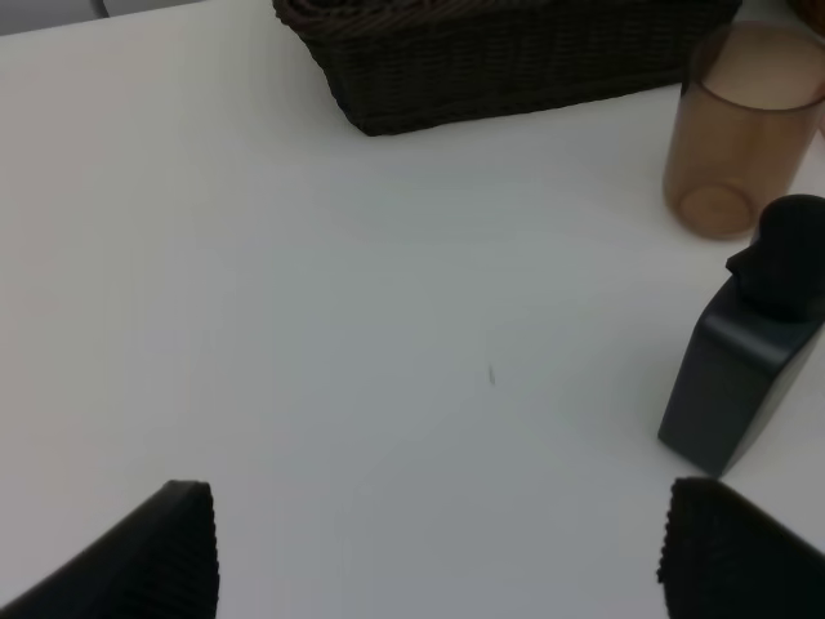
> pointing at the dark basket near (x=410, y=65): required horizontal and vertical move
left: 0.3 inches, then up: 1.2 inches
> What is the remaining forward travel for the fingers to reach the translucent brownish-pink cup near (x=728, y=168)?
10.9 inches
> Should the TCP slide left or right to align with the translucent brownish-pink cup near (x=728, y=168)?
right
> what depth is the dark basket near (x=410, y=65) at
17.5 inches
